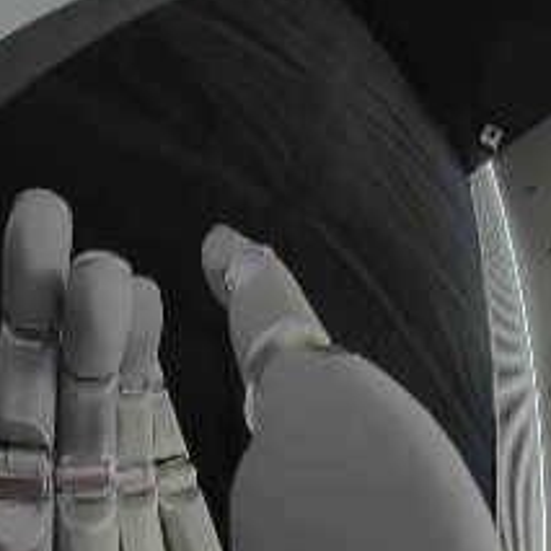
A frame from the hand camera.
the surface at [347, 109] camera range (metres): 1.5
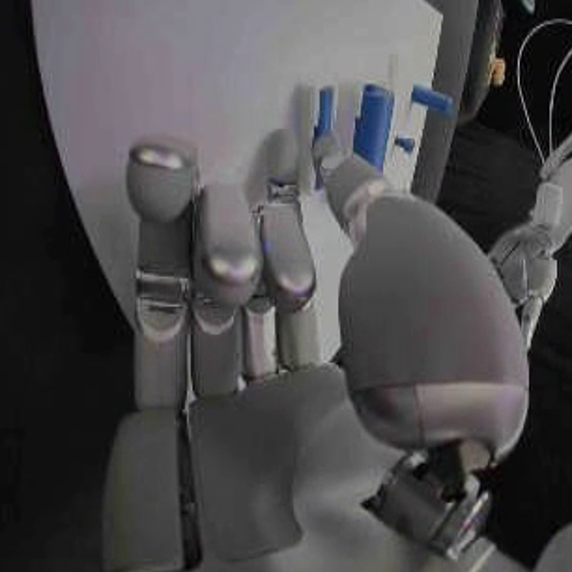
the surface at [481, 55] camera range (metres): 0.8
